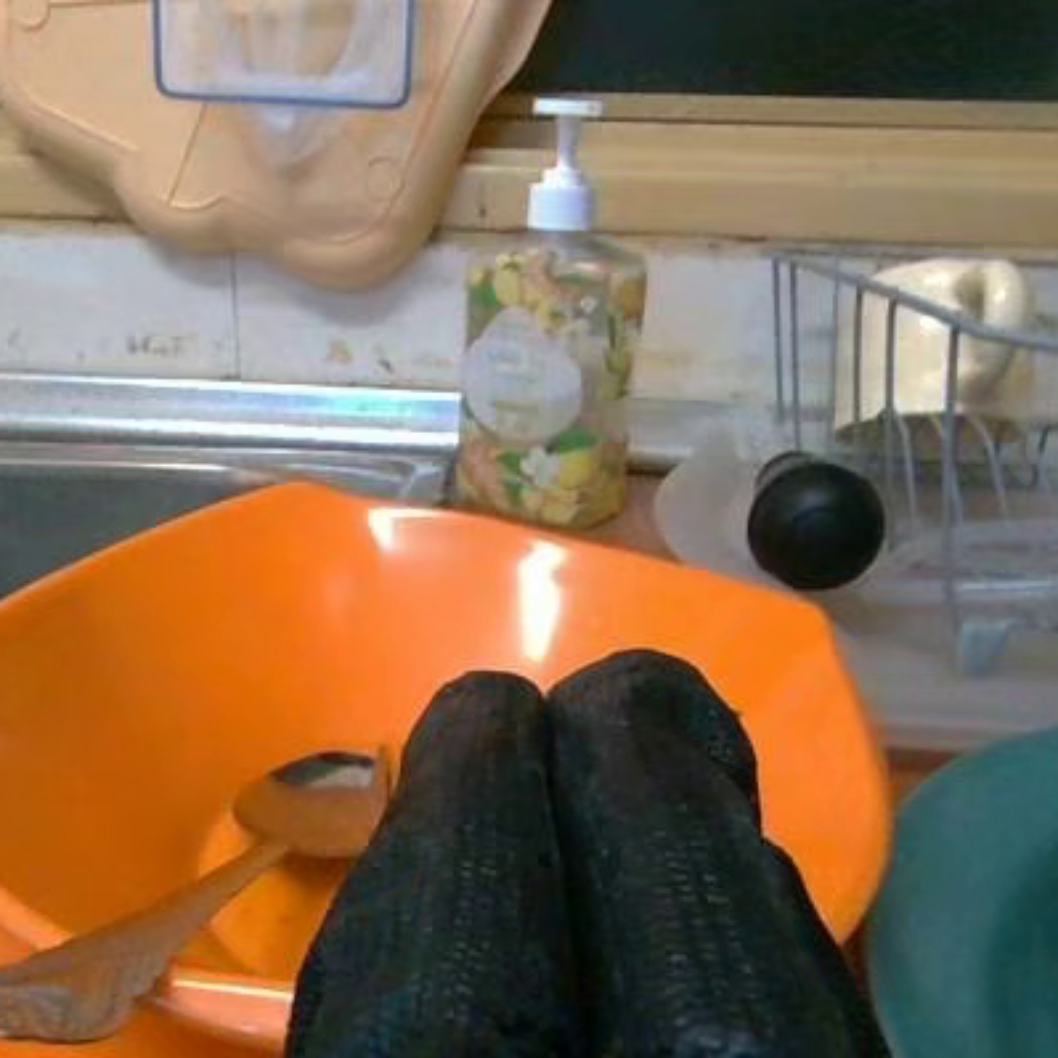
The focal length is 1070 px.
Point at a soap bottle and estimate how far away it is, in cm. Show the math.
Position in the image: (555, 300)
Opposite edges: (467, 302), (639, 320)
Size in the image = √((639 − 467)² + (320 − 302)²) = 173 px
True size ≈ 7.7 cm
Depth = focal length × true size ÷ size in the image = 1070 × 7.7 ÷ 173 = 47.6 cm
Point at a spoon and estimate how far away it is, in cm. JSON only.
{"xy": [72, 990], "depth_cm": 13.3}
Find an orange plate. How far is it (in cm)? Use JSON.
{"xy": [62, 757], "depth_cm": 22.8}
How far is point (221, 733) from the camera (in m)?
0.27
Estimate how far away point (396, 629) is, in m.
0.29
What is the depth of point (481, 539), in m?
0.30
